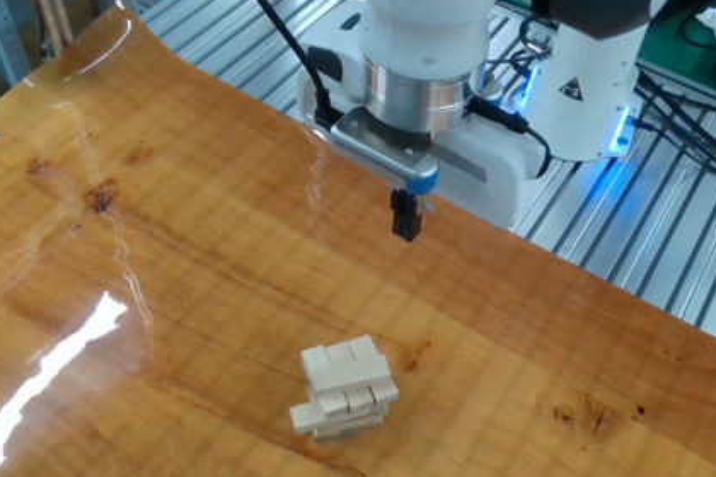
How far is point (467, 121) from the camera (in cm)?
54.8
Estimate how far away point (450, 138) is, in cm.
54.2
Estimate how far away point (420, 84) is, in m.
0.491
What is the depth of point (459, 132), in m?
0.541
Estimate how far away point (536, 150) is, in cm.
52.9
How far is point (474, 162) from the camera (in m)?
0.544
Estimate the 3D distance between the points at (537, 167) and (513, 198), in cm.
2.9
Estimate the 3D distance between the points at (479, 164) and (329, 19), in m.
0.148
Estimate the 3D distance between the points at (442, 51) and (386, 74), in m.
0.041
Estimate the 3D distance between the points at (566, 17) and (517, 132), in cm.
8.1
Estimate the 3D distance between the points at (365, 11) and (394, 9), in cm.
4.3
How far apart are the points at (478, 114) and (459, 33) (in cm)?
7.4
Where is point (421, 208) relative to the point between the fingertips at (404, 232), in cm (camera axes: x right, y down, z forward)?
1.7, -1.9, -4.1
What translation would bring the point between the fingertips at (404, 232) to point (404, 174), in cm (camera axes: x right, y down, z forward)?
0.6, -4.2, -8.8
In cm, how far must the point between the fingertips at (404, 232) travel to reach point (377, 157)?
10.2
